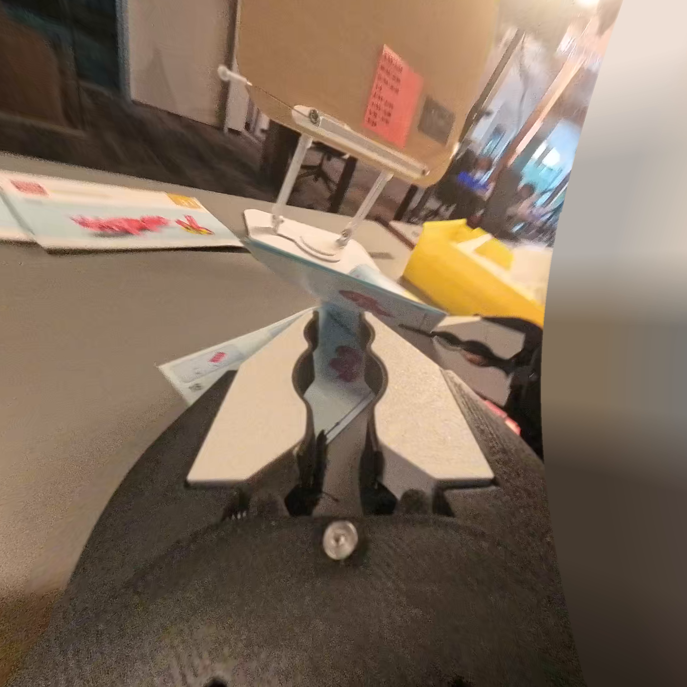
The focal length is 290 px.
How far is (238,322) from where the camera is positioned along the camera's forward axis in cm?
27.7

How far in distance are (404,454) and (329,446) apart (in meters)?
0.167

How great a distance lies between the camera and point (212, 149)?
108.28 inches

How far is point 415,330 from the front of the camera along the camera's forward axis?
228mm

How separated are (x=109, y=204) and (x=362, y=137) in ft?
0.972

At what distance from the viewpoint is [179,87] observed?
2958 millimetres

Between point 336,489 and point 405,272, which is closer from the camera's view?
point 336,489

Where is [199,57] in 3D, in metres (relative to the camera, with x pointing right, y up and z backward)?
(-1.447, 2.875, -2.897)

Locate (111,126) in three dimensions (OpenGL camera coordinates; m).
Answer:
(-1.743, 1.625, -2.161)

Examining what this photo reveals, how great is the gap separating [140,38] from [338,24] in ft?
12.395

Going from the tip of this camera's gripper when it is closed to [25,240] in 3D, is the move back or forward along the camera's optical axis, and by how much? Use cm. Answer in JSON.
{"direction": "forward", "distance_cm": 8.6}

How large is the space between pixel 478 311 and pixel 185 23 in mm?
4032

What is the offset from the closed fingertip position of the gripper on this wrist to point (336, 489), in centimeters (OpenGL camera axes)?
(-0.5, -11.8, -5.1)

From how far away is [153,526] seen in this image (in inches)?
2.17

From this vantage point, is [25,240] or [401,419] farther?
[25,240]

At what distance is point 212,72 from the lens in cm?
303.9

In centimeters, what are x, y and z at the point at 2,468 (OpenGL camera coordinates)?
(-16.3, -6.0, -13.8)

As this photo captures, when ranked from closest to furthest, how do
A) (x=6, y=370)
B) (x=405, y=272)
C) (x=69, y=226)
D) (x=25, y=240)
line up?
(x=6, y=370) → (x=25, y=240) → (x=69, y=226) → (x=405, y=272)

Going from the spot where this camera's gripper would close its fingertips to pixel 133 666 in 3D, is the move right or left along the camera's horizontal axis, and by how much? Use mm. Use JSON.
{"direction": "left", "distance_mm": 28}

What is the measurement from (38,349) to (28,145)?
228.7 centimetres

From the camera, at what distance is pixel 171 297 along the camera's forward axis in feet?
0.865

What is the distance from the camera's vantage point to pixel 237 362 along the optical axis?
0.796ft

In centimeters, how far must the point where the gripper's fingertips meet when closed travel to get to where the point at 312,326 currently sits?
3.3

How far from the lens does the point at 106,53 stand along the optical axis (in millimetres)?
2598

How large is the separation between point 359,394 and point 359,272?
0.178 metres

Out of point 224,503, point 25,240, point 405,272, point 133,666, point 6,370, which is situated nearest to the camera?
point 133,666

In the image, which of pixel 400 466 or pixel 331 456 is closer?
pixel 400 466
